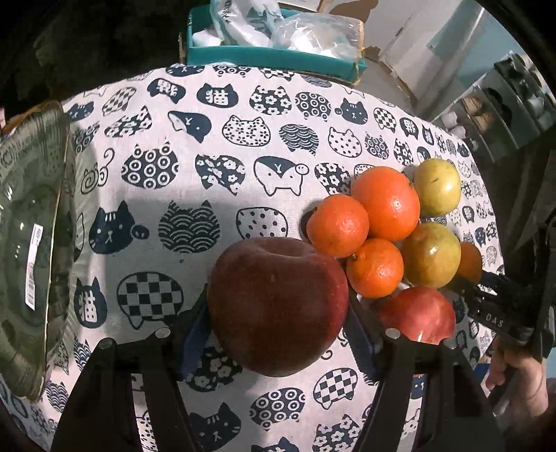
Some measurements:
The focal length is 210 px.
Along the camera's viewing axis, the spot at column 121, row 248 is 10.4 centimeters out.
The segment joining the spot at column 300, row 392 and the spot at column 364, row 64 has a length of 53.1 centimeters.
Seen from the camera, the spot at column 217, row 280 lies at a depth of 8.8 centimeters.
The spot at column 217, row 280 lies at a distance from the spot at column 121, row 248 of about 7.2 centimeters.
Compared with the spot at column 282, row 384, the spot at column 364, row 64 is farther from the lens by 19.0 centimeters.
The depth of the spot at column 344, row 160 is 19.7 centimeters.
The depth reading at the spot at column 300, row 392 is 12.3 centimeters.
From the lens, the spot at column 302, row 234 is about 16.1 centimeters away.
